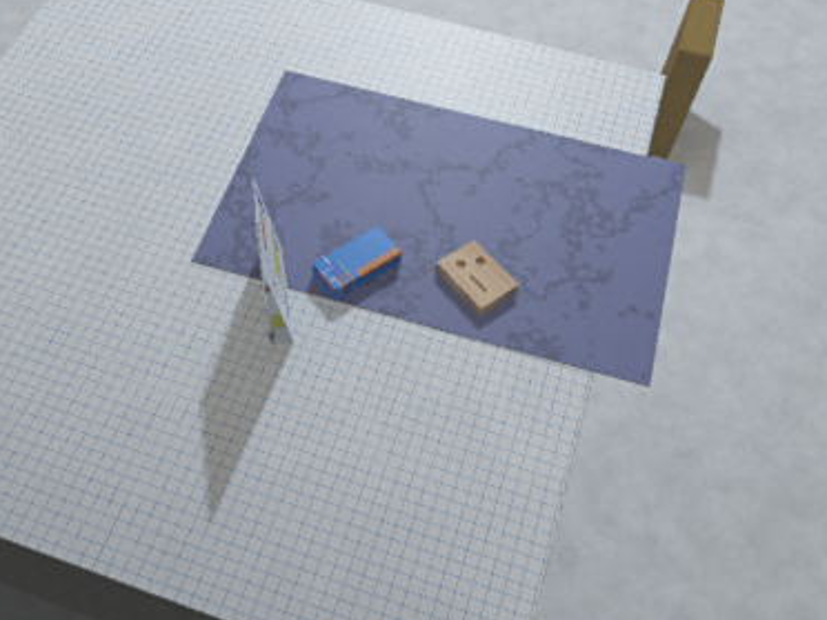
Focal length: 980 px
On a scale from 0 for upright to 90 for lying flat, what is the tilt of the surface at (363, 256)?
89°

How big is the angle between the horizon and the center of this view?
57°

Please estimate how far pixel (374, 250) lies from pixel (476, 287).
12.1 cm

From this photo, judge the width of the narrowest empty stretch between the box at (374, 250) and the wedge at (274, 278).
3.0 cm

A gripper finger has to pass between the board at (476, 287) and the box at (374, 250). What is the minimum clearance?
4.0 cm

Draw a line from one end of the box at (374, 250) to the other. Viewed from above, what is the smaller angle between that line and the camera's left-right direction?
38°

